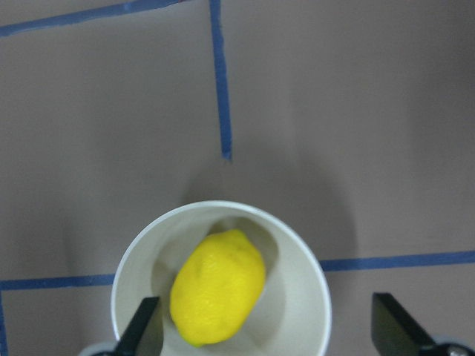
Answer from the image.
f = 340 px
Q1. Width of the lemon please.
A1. Approximately 6.1cm.

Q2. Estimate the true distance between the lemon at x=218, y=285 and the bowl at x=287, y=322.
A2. 8.0cm

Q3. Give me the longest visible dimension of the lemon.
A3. I'd guess 8.7cm.

